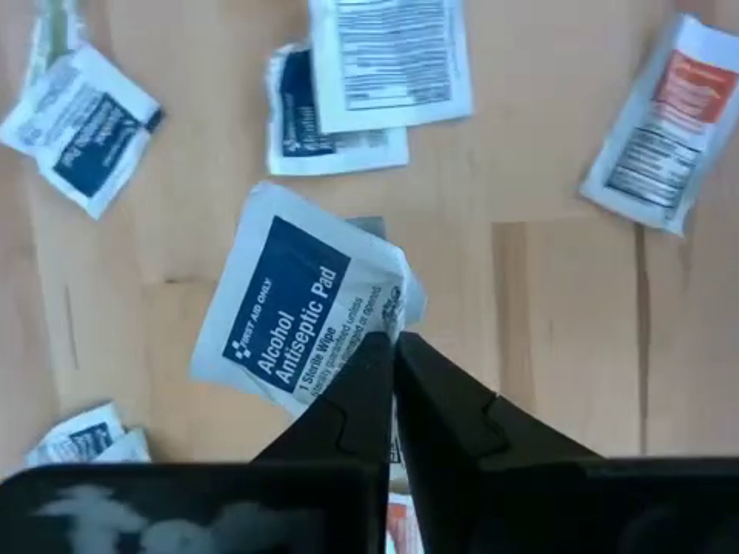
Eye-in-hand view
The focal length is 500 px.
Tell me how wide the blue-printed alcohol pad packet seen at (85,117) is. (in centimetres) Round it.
around 5 cm

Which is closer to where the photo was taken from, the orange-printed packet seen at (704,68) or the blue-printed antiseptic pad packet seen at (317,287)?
the blue-printed antiseptic pad packet

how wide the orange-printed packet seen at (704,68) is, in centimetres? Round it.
around 3 cm

